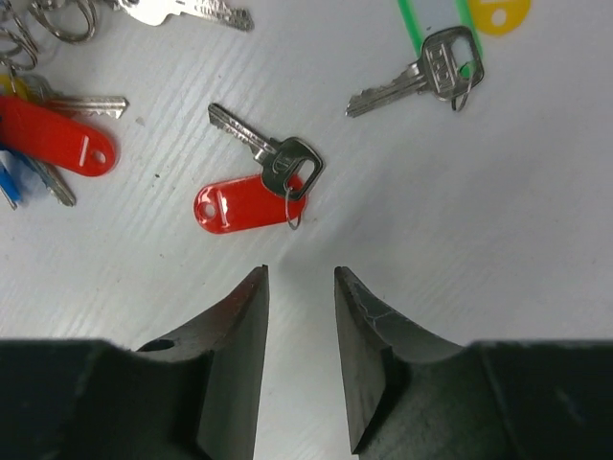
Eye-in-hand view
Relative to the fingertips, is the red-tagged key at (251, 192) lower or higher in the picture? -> higher
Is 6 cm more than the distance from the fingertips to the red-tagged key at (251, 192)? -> yes
